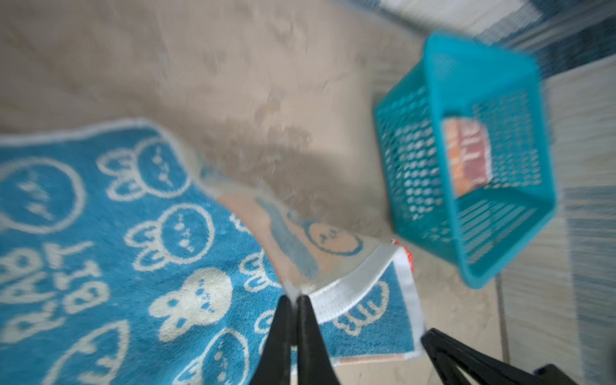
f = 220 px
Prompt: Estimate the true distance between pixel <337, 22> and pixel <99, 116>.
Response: 0.301 m

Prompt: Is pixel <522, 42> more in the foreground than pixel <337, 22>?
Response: no

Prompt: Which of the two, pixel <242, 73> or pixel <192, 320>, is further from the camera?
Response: pixel <242, 73>

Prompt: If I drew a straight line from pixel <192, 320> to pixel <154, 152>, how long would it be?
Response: 0.141 m

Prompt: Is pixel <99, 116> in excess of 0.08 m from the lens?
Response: yes

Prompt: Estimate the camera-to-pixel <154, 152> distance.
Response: 0.186 m

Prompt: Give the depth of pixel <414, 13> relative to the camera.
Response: 0.393 m

